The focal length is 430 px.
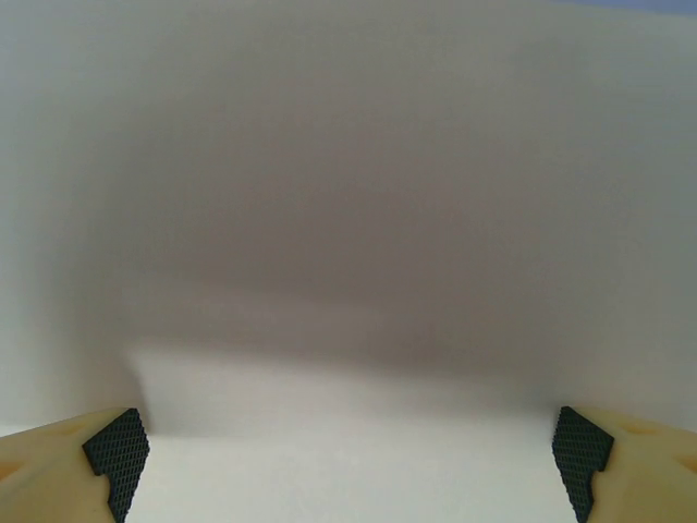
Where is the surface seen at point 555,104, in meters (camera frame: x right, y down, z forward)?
(0.036, -0.028, 0.073)

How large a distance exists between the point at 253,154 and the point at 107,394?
0.063 metres

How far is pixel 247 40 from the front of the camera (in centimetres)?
7.0

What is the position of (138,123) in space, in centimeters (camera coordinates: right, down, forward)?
(-3.7, -2.5, 7.5)

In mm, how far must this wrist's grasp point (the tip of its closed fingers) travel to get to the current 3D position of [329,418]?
5

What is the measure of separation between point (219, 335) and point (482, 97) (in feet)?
0.221

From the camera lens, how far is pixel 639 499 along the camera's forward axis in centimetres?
6.8

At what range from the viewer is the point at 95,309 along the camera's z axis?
0.285 feet

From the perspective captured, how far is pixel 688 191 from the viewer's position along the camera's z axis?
3.04 inches

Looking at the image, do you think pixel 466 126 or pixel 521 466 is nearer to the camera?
pixel 466 126

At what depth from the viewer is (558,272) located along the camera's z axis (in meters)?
0.083

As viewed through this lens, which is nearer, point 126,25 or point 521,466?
point 126,25

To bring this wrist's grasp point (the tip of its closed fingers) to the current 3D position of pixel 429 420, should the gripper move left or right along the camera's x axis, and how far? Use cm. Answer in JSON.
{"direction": "right", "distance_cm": 1.7}

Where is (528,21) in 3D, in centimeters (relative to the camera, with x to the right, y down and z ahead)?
(2.9, -4.0, 6.9)

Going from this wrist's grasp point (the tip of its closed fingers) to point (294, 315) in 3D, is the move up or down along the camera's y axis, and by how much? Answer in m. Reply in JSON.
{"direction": "up", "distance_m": 0.025}

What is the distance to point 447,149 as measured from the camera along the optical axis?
0.248 feet

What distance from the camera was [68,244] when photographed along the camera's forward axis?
8.2 centimetres

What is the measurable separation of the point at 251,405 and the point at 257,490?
0.024m

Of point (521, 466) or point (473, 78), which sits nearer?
point (473, 78)

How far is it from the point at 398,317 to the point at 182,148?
0.052m

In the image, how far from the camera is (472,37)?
0.229 feet

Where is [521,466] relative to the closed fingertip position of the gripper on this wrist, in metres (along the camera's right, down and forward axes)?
(0.039, 0.011, 0.005)

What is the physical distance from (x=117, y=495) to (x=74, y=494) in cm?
1.4

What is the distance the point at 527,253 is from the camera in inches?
3.21
